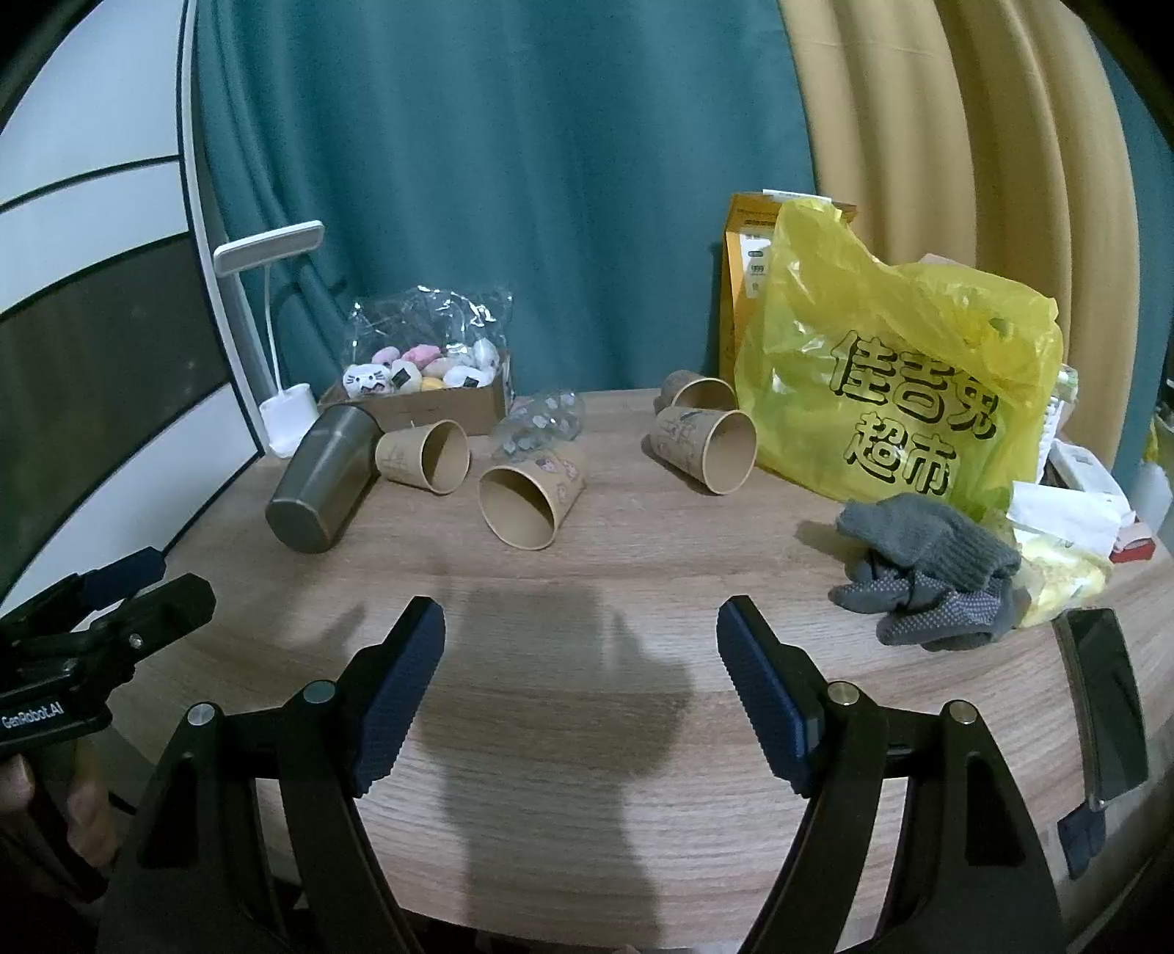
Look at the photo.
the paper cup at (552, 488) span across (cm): 9.0
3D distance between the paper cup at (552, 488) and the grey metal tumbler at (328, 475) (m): 0.218
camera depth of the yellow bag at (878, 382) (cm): 32.3
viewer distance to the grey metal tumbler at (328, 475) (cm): 37.3
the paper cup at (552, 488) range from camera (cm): 33.4
